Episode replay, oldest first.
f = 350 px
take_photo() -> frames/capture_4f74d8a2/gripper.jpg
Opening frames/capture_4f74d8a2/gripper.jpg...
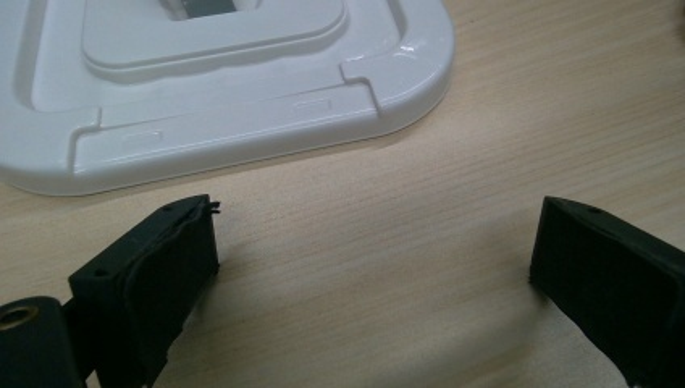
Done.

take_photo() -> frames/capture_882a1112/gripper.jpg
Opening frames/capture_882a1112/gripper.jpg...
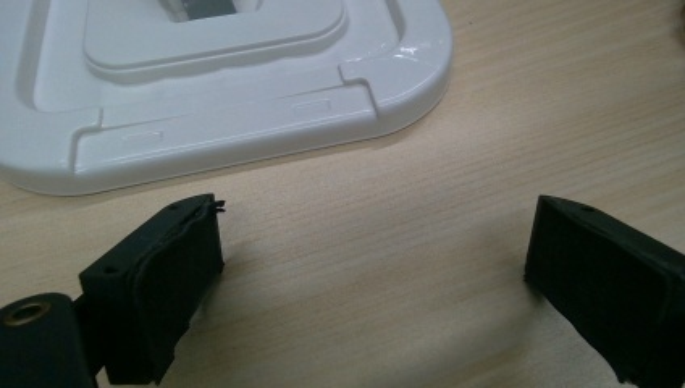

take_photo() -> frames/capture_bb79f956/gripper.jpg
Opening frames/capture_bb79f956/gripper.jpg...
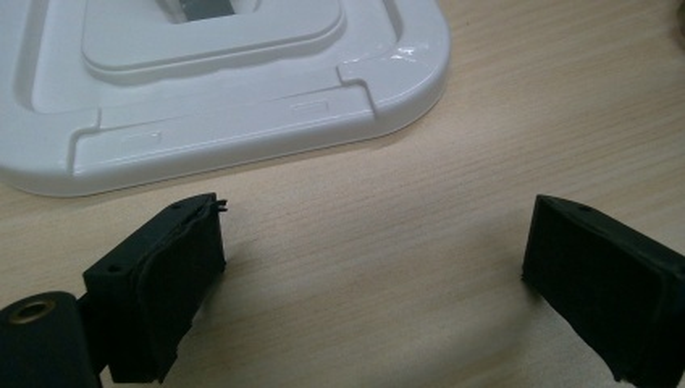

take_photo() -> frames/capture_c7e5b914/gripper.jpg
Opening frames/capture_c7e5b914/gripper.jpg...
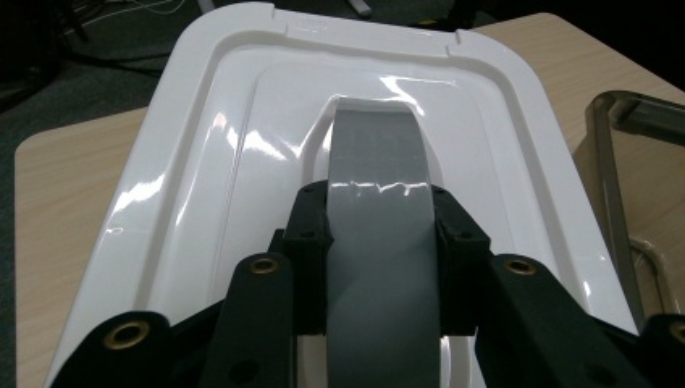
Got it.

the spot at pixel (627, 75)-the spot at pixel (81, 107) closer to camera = spot at pixel (627, 75)
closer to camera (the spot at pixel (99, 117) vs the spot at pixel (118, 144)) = spot at pixel (118, 144)
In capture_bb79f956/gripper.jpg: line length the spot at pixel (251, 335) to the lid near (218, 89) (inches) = 3.3
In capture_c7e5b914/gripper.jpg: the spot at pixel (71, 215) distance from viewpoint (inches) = 11.9
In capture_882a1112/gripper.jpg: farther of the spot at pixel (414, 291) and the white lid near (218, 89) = white lid near (218, 89)
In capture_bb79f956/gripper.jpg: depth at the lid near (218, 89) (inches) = 4.9
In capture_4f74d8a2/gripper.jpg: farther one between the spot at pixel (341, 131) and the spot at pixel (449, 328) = spot at pixel (341, 131)
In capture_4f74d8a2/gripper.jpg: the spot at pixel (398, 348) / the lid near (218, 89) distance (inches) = 4.0
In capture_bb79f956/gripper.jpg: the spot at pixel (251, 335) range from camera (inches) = 3.7
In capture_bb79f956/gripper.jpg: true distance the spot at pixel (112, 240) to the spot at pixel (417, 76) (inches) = 4.4
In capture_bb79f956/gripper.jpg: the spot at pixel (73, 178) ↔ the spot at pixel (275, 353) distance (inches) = 3.3
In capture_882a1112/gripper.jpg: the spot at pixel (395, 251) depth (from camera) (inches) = 4.1
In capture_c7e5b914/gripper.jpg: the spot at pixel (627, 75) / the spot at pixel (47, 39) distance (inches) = 70.0
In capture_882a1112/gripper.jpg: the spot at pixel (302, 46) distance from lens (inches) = 5.1
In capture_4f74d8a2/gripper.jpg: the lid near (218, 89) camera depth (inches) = 4.8
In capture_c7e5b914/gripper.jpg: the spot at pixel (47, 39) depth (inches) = 51.6
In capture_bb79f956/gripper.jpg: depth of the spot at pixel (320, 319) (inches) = 3.8
